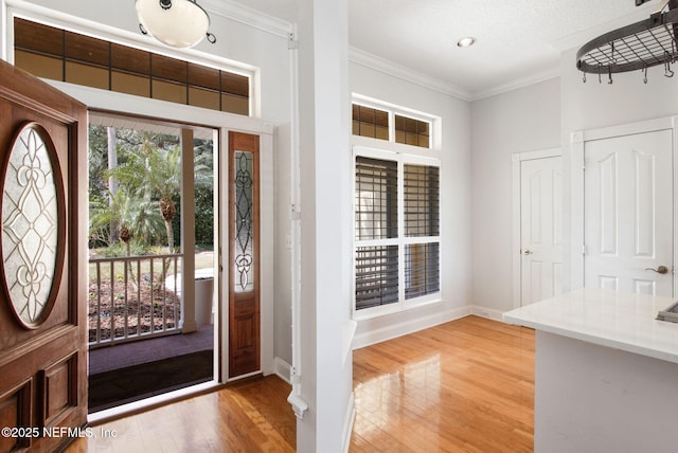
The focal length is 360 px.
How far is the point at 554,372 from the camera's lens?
1673mm

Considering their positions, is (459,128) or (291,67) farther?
(459,128)

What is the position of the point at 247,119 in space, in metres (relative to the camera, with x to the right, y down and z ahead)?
(-0.76, -0.89, 2.97)

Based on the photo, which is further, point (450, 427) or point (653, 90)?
point (653, 90)

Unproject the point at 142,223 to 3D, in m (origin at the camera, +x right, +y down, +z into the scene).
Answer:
(-3.04, -0.04, 5.52)

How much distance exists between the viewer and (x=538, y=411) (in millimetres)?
1729

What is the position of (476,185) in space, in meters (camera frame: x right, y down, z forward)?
(1.96, -0.58, 5.11)

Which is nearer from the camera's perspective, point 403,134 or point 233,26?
point 233,26

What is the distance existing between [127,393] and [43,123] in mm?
2043

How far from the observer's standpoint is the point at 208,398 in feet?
8.91

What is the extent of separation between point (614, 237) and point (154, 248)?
5993mm

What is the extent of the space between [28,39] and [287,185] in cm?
187

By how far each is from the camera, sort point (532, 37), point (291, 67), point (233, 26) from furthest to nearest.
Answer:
point (532, 37), point (233, 26), point (291, 67)

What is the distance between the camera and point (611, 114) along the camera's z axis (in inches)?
126

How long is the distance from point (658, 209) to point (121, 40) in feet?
14.3

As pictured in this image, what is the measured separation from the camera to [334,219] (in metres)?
1.77

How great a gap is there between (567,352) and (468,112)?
4.21m

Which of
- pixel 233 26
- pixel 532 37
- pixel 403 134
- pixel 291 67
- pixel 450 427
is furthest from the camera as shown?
pixel 403 134

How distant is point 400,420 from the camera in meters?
2.43

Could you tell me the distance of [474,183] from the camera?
5.13 m

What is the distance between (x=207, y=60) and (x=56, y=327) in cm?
217

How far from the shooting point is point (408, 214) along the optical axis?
173 inches

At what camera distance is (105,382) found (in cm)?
297
